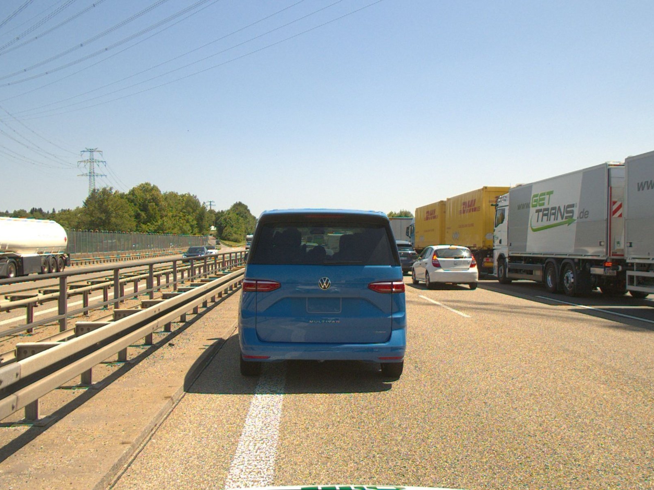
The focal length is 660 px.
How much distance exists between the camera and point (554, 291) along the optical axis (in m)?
21.6

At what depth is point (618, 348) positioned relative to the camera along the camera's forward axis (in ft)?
32.8

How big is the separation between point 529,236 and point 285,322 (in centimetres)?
1846

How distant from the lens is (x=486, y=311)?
1529cm

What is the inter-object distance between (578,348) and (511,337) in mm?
1389

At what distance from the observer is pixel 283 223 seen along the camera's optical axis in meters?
7.01

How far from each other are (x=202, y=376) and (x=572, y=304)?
12404 millimetres

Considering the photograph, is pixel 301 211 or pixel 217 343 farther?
pixel 217 343

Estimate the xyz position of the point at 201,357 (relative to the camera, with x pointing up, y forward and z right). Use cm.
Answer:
(-137, 838, -159)

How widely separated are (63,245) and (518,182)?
29160mm

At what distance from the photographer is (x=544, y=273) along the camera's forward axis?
73.9 feet

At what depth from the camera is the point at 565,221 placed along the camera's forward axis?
2056 centimetres

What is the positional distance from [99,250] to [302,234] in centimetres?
7359

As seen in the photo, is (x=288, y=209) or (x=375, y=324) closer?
(x=375, y=324)

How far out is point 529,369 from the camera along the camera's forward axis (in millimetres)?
8218

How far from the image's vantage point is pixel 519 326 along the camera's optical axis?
12.7 metres

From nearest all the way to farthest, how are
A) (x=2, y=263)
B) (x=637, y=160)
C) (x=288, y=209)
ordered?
(x=288, y=209)
(x=637, y=160)
(x=2, y=263)

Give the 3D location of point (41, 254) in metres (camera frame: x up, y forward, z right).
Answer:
(-0.53, 38.71, -16.83)

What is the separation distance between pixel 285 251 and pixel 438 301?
11270 mm

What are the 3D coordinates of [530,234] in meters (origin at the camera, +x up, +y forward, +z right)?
(0.36, 23.56, 7.22)

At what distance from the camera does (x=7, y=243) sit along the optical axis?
3375 centimetres

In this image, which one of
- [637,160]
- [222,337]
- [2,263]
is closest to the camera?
[222,337]

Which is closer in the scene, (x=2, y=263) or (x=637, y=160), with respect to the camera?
(x=637, y=160)
